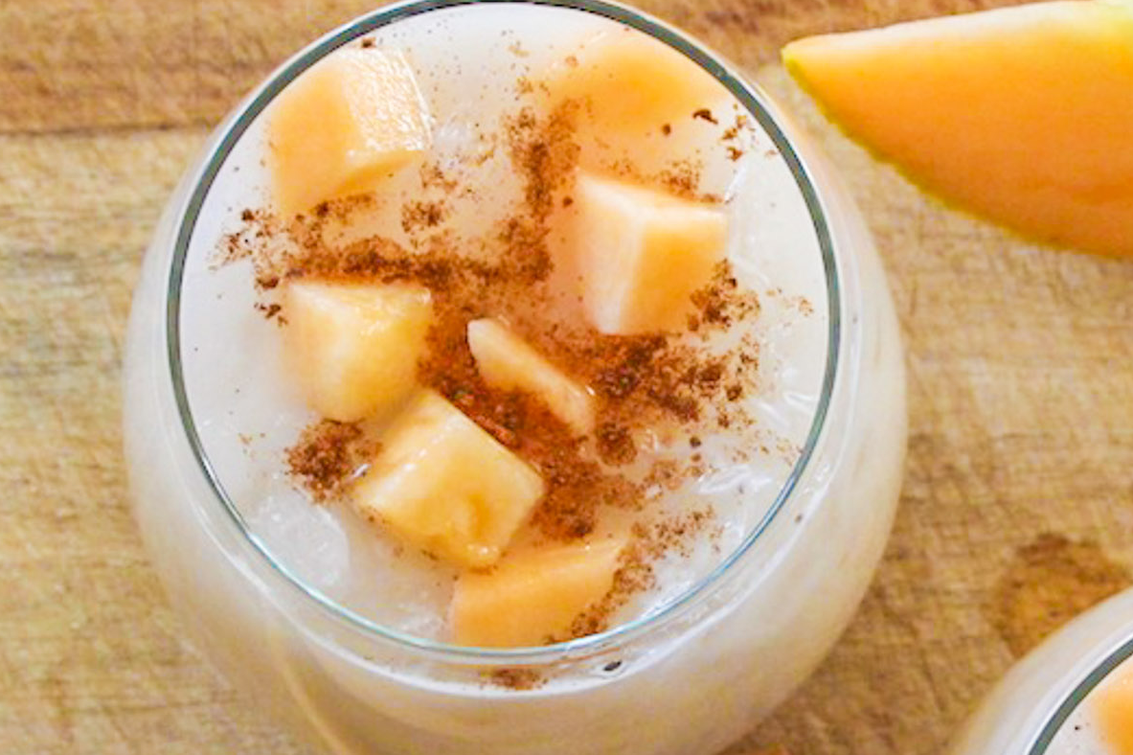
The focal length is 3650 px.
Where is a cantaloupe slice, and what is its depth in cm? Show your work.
Position in the image: (446, 484)
Endpoints: (380, 437), (515, 531)
Apparent size = √((515 - 380)² + (531 - 437)²) = 165 px
Physical size ≈ 1.7 cm
Distance = focal length × physical size / apparent size = 3650 × 1.7 / 165 = 37.6 cm
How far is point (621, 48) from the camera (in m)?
0.40
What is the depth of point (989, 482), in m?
0.46
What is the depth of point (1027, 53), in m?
0.43
